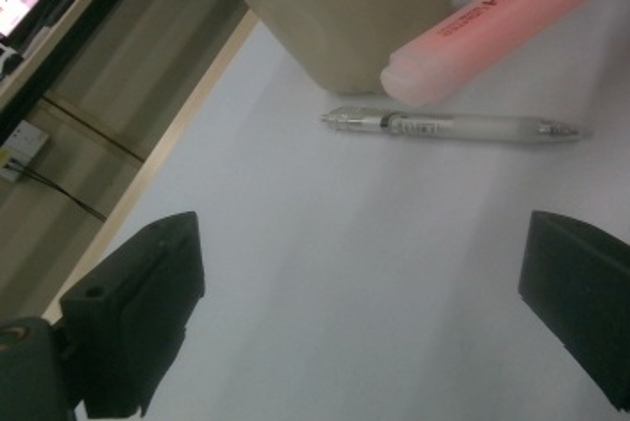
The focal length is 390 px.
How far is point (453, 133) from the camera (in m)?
0.188
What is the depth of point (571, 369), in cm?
12.3
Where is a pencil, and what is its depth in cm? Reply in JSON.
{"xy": [451, 128], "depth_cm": 18.8}
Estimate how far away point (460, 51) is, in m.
0.119
